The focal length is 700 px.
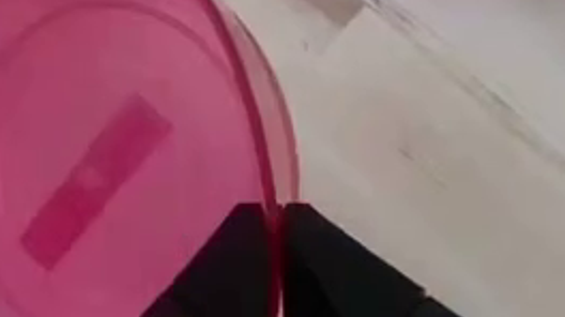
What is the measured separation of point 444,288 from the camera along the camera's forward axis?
0.232 metres

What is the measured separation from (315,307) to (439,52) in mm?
168

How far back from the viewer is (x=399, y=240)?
236 mm

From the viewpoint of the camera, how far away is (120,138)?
146 millimetres

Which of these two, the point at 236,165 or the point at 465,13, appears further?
the point at 465,13

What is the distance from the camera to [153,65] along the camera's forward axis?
0.472ft

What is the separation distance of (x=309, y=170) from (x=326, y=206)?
0.014m

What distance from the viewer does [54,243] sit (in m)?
0.148

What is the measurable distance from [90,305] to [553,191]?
14.8cm

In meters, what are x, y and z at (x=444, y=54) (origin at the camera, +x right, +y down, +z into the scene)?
(0.053, -0.034, 0.234)

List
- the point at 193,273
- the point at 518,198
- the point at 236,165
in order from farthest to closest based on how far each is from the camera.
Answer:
1. the point at 518,198
2. the point at 236,165
3. the point at 193,273

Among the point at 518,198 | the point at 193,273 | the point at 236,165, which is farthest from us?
the point at 518,198

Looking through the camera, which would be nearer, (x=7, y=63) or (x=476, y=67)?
(x=7, y=63)

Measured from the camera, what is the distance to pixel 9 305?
14.7 centimetres

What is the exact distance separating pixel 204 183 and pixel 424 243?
0.112m

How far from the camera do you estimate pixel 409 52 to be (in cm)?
23.7

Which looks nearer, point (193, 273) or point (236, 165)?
point (193, 273)

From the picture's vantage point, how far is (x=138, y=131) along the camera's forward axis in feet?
0.478

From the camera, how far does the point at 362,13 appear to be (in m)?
0.241

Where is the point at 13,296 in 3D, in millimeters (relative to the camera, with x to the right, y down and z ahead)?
(-59, 30, 147)

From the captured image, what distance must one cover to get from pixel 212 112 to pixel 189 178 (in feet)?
0.048

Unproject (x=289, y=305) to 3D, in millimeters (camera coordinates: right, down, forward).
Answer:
(1, 19, 93)

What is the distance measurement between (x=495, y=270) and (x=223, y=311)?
0.569ft
